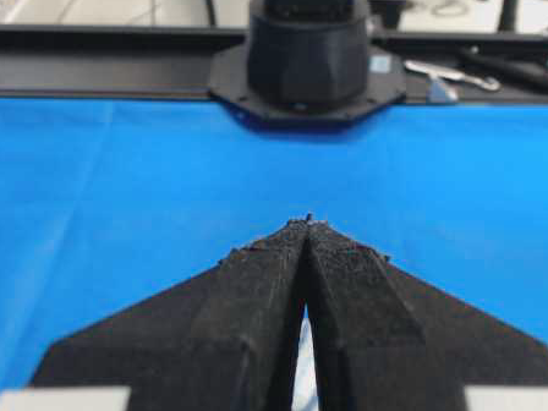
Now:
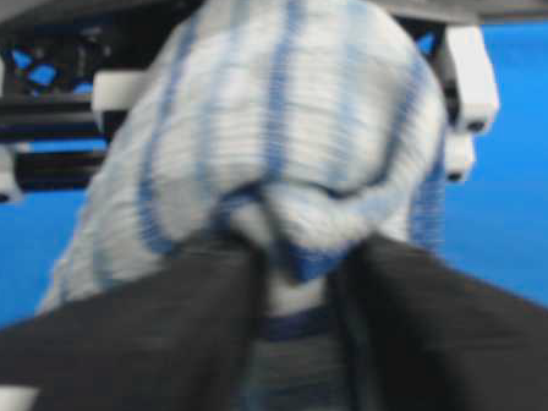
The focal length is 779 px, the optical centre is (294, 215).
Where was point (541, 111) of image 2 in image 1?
[537, 163]
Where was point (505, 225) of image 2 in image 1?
[505, 232]
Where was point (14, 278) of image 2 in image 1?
[101, 239]
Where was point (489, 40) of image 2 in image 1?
[496, 117]
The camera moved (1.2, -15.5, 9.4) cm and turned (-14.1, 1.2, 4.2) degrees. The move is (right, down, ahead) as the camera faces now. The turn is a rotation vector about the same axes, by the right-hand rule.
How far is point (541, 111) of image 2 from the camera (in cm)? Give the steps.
In image 1: (537, 163)
Lens distortion: small
Corrected for the turn = (537, 163) rotated by (14.1, -1.2, -4.2) degrees = (519, -54)
Parallax in y = -54 - 111 = -165 px
Pixels from centre = -54 - 215 = -269 px
Depth = (focal length * move down - pixels from centre * move ahead) / parallax = (779 * (-15.5) - (-269) * 9.4) / (-165) = (-12074.5 - (-2528.6)) / (-165) = -9545.9 / (-165) = 57.9 cm
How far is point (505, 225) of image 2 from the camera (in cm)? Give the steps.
In image 1: (505, 232)
Lens distortion: small
Corrected for the turn = (505, 232) rotated by (14.1, -1.2, -4.2) degrees = (487, 22)
Parallax in y = 22 - 225 = -203 px
Pixels from centre = 22 - 215 = -193 px
Depth = (focal length * move down - pixels from centre * move ahead) / parallax = (779 * (-15.5) - (-193) * 9.4) / (-203) = (-12074.5 - (-1814.2)) / (-203) = -10260.3 / (-203) = 50.5 cm
